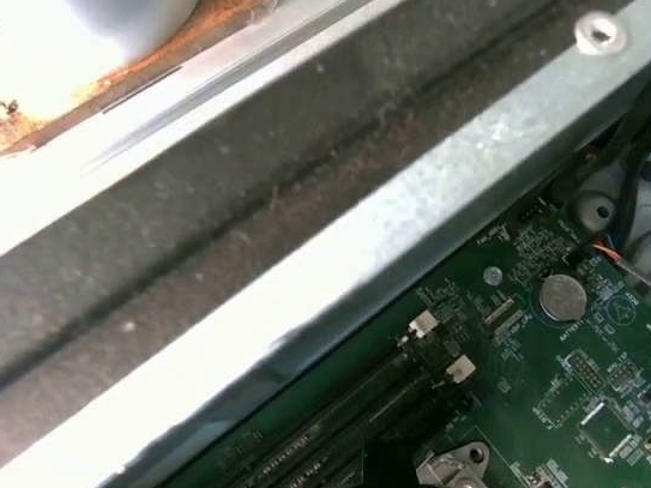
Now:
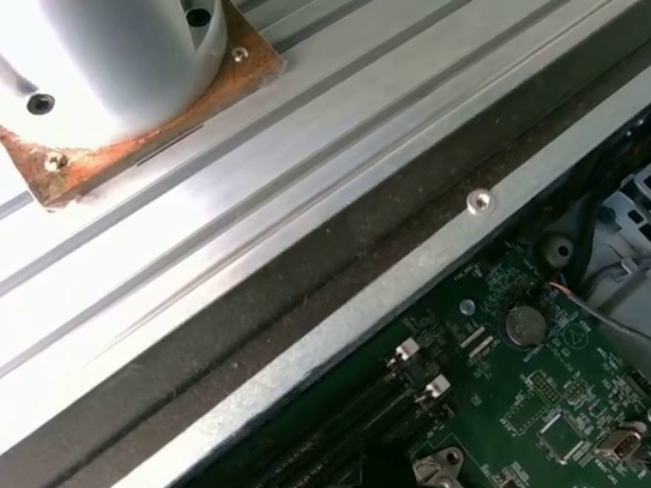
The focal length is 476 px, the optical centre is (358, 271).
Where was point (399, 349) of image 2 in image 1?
[413, 325]
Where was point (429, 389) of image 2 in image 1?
[450, 372]
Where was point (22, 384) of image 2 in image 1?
out of view
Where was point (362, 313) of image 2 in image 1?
[388, 225]
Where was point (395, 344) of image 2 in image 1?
[407, 319]
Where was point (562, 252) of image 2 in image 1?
[602, 213]
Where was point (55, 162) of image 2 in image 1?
[4, 107]
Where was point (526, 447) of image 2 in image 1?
[565, 442]
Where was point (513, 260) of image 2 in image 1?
[546, 221]
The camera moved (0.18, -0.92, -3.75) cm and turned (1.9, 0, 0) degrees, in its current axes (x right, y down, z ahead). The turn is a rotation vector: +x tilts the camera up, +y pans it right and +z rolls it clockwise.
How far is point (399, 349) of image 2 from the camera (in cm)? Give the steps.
In image 1: (413, 325)
Lens distortion: small
With the camera's turn undone = (413, 325) rotated by (-1.9, 0, 0) degrees = (413, 341)
Shift in x = 413 - 399 = 14 px
Pixels from centre = 413 - 358 = 55 px
Depth = (focal length * move right - pixels from centre * move ahead) / shift = (476 * 0.18 - 55 * (-3.75)) / 14 = (85.68 - (-206.25)) / 14 = 291.93 / 14 = 20.9 cm
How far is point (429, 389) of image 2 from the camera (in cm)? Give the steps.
In image 1: (450, 372)
Lens distortion: small
With the camera's turn undone = (450, 372) rotated by (-1.9, 0, 0) degrees = (451, 389)
Shift in x = 451 - 429 = 22 px
Pixels from centre = 451 - 358 = 93 px
Depth = (focal length * move right - pixels from centre * move ahead) / shift = (476 * 0.18 - 93 * (-3.75)) / 22 = (85.68 - (-348.75)) / 22 = 434.43 / 22 = 19.7 cm
